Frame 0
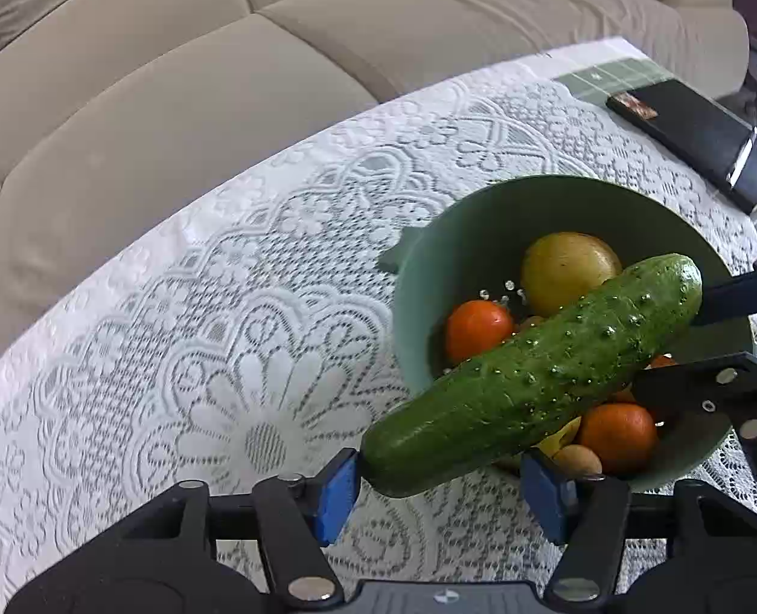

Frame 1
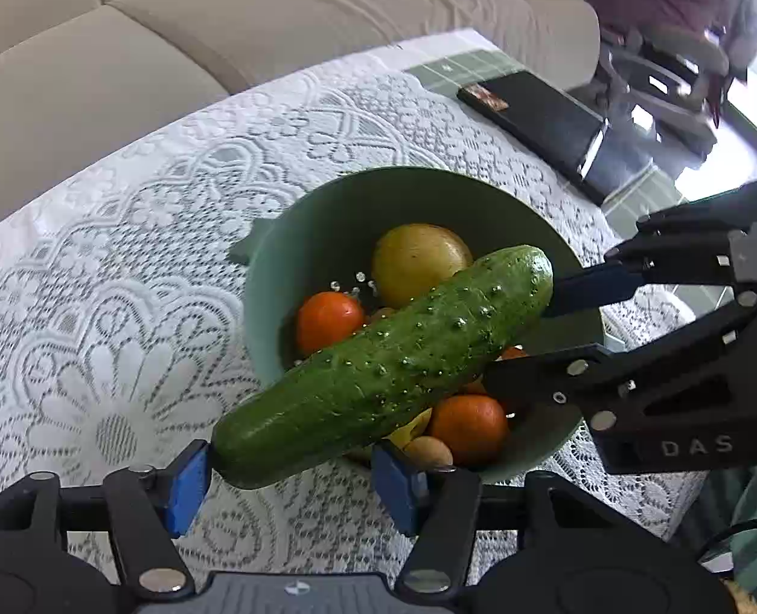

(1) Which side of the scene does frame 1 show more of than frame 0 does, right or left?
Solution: right
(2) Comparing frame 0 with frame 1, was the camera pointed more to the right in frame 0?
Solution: no
